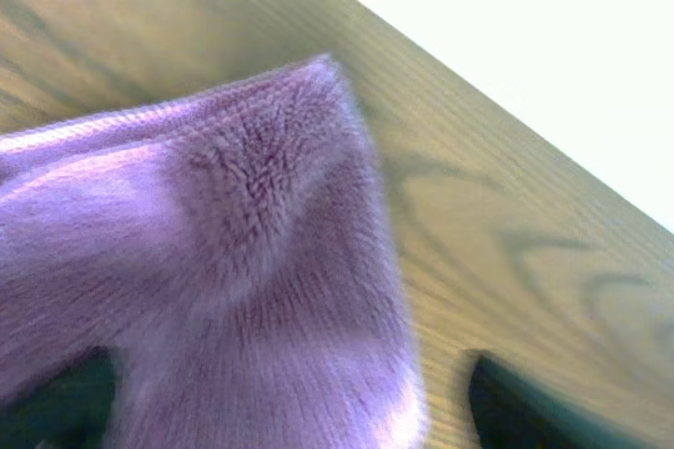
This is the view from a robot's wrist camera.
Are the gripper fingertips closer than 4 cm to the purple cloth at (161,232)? No
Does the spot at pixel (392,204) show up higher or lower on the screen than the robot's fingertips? Higher
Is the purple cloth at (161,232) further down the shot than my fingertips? No
